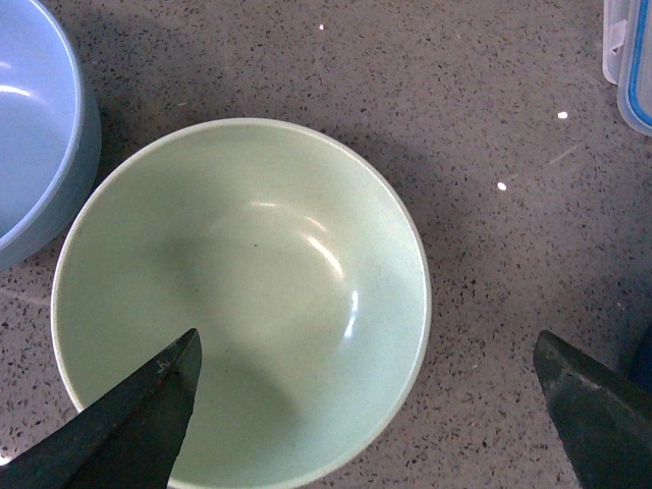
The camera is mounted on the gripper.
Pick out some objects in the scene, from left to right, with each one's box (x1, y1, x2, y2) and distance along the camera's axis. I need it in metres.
1. light blue bowl: [0, 0, 101, 270], 0.204 m
2. light green bowl: [52, 119, 431, 489], 0.201 m

